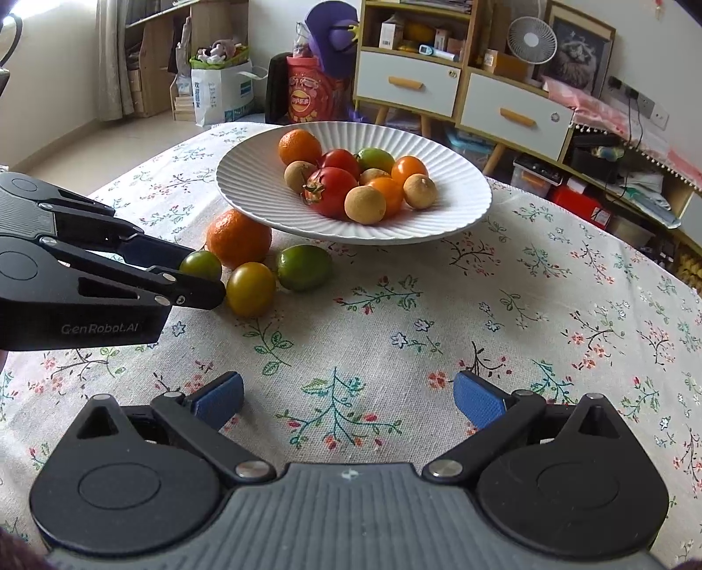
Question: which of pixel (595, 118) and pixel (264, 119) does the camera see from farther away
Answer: Pixel (264, 119)

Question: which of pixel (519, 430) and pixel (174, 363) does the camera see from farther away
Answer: Pixel (174, 363)

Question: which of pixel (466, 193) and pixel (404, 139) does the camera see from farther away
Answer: Pixel (404, 139)

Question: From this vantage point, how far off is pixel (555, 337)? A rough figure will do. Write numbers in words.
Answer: Eighteen centimetres

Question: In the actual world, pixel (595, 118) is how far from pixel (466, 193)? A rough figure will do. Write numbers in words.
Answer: Ninety-five centimetres

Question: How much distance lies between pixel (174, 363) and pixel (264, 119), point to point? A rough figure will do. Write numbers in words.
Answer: One hundred thirty-five centimetres

